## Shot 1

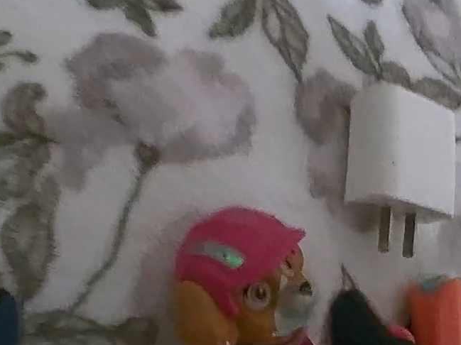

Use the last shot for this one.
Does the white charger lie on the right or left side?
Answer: right
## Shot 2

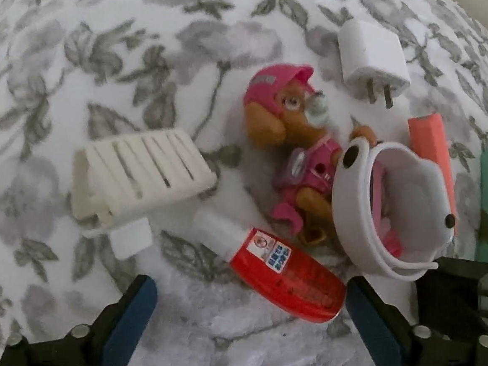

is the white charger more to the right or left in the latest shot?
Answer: right
